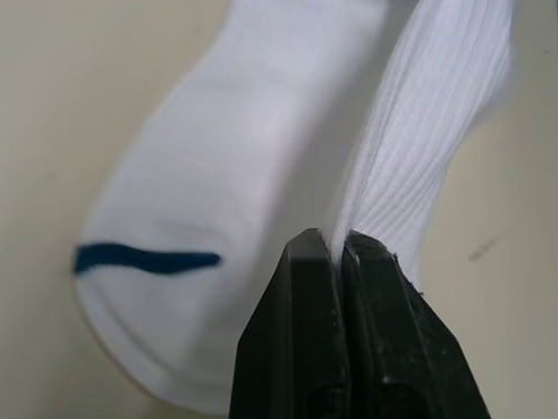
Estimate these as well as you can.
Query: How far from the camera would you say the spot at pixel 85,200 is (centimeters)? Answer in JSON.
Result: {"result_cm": 13.3}
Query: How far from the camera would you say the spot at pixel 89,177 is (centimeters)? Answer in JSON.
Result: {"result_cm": 13.7}
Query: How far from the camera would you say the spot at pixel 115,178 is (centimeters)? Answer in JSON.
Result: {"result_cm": 13.8}
